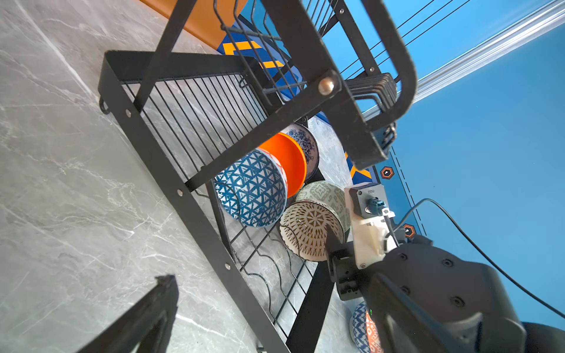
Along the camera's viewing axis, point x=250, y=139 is 5.9 inches out.
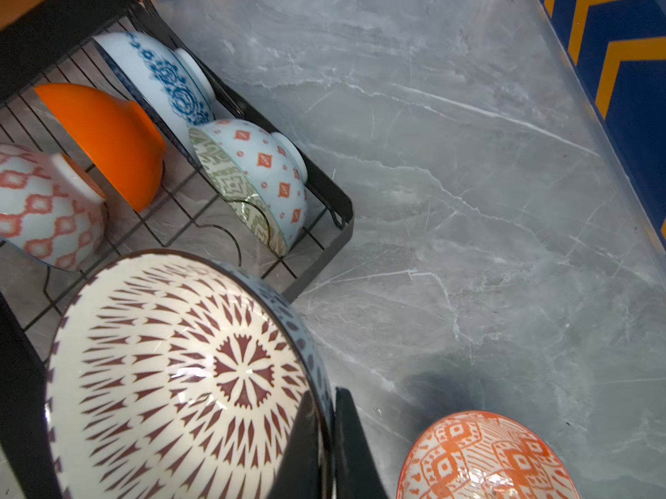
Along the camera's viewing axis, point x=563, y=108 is 12.4 inches out.
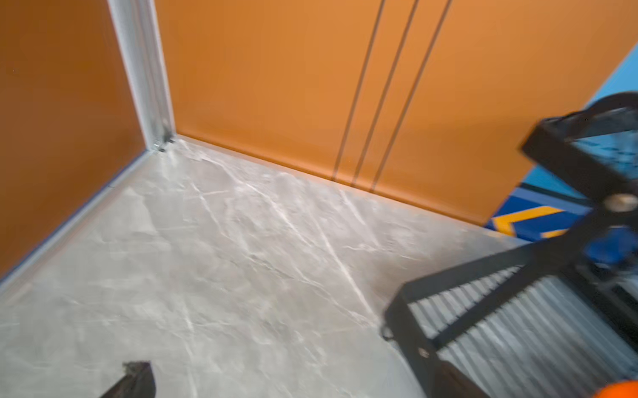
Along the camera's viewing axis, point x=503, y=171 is 18.2 inches out.
